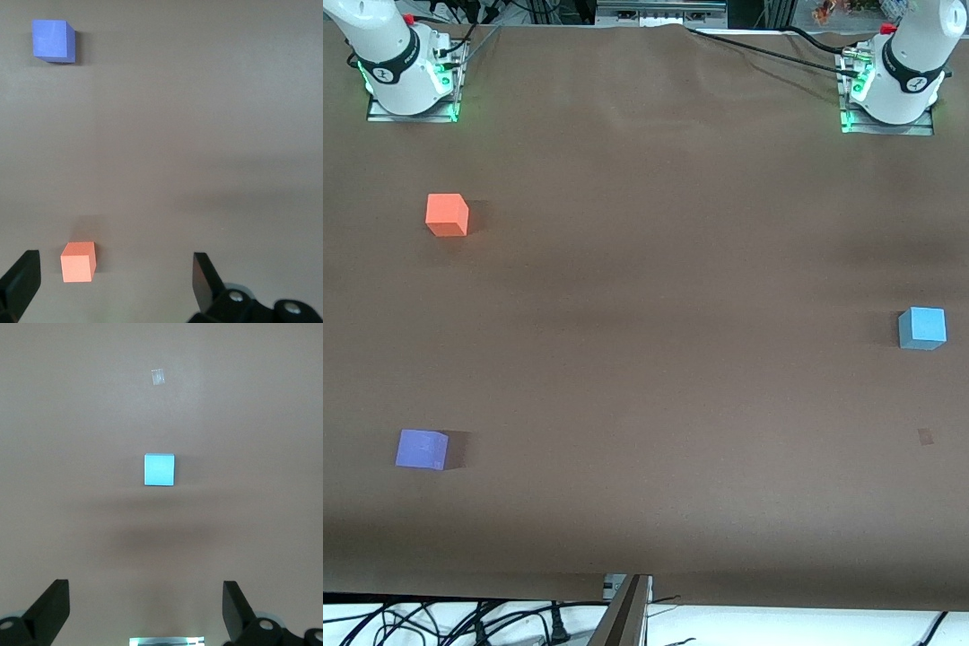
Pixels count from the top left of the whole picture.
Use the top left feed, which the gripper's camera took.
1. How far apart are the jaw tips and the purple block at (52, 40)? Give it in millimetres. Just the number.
420
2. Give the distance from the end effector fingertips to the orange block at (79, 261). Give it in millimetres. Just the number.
423
